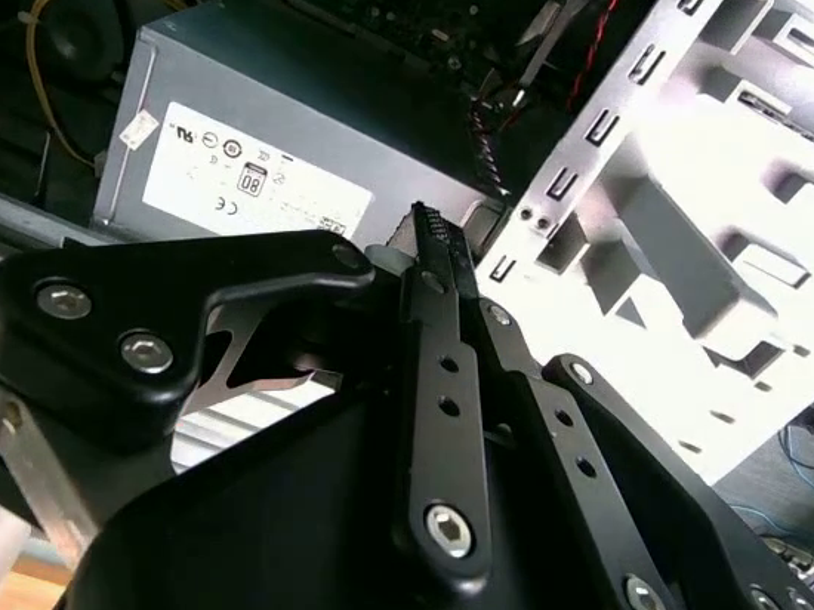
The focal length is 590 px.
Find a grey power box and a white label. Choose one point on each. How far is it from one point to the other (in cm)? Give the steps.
Grey power box: at (264, 122), depth ≈ 20.3 cm
White label: at (231, 184), depth ≈ 21.6 cm
Offset across the image ≈ 2.4 cm
Depth offset = 21.6 − 20.3 = 1.3 cm
Total distance = √(offset across the image² + depth offset²) = √(2.4² + 1.3²) = 2.7 cm
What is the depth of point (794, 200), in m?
0.36
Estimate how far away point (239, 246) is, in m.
0.10
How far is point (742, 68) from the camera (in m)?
0.33
